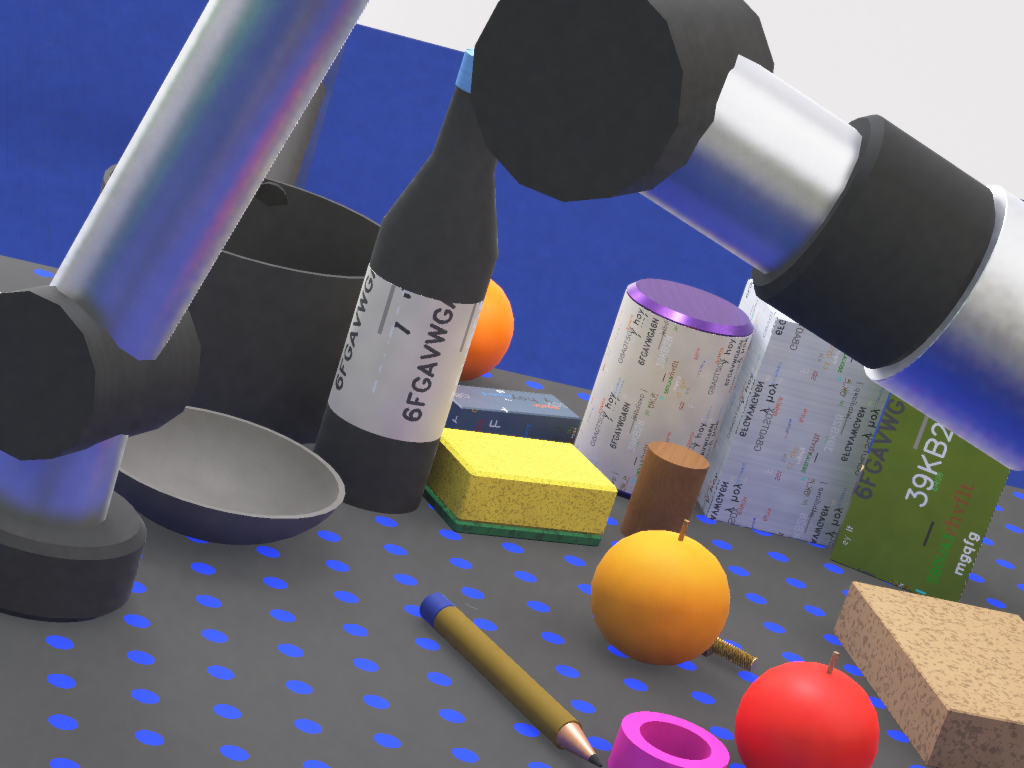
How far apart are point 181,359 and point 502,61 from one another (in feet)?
1.099

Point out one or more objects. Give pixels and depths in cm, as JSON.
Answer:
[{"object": "marker", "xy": [507, 677], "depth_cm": 108.9}, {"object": "bottle", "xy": [415, 319], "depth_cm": 122.2}]

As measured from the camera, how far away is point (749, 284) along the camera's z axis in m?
1.418

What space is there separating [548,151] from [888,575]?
27.26 inches

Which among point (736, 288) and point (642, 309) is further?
point (736, 288)

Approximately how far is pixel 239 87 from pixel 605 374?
471 millimetres

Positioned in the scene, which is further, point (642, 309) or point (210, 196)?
point (642, 309)

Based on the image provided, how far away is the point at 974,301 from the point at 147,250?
363mm

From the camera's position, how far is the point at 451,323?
122.8 cm

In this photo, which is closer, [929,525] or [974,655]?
[974,655]

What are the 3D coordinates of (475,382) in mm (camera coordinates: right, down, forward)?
(-22, -1, 1500)

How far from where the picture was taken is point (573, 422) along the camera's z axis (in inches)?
56.21

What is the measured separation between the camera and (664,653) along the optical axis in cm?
115.6

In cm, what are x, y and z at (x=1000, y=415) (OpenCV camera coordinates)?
(15.1, 1.0, 77.4)

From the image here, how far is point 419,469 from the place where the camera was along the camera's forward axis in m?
1.258

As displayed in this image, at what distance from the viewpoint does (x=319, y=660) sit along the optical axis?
1.074 metres

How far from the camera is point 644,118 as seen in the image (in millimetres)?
729

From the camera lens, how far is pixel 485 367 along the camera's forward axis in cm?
146.8
